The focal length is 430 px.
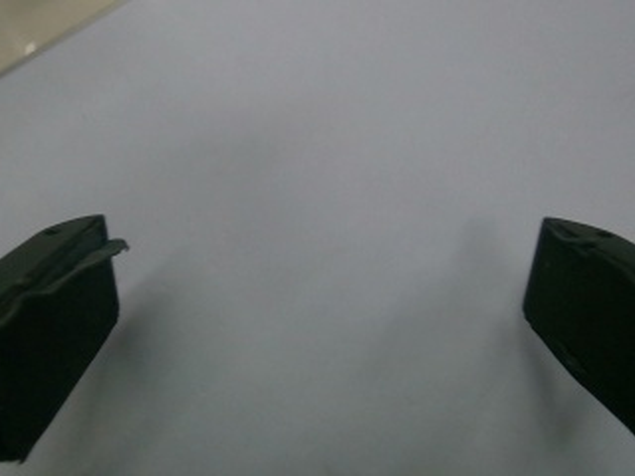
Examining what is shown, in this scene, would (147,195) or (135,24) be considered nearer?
(147,195)

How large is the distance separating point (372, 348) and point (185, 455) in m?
0.05

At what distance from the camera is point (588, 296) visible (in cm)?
7.7

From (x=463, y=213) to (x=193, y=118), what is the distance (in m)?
0.08

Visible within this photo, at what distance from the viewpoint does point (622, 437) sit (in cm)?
9.6

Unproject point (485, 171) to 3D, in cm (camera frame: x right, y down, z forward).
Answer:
(4.7, -1.9, 12.4)

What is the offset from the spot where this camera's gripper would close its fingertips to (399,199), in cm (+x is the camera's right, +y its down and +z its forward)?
(1.9, -1.3, 0.7)

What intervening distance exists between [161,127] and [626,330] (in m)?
0.12

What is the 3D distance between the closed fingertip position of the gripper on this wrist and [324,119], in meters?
0.04

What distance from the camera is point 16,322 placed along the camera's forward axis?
2.31 inches

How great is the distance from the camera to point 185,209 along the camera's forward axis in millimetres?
114

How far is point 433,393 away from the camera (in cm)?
9.7

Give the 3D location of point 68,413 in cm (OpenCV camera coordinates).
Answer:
(-5.4, 3.8, 9.1)

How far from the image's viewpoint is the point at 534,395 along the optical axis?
9.9 centimetres

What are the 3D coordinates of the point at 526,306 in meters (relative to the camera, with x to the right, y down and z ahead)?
(0.049, 0.016, 0.103)

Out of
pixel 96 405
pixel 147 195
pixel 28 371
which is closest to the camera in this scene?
pixel 28 371

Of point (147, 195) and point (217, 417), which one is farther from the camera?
point (147, 195)

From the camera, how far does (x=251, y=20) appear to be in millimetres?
147

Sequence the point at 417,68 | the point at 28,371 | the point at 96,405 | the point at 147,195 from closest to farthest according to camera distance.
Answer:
the point at 28,371, the point at 96,405, the point at 147,195, the point at 417,68

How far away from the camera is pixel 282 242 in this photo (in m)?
0.11

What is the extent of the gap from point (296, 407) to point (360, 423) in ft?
0.05

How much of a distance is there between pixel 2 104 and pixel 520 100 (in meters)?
0.16

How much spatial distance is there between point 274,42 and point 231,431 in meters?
0.12

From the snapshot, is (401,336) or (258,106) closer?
(401,336)

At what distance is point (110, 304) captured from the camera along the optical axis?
8.3cm

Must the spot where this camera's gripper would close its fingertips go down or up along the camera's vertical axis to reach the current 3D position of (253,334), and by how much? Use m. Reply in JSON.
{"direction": "down", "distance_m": 0.021}

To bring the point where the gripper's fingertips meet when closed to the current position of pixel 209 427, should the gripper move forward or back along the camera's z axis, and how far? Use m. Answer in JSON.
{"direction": "back", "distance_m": 0.020}
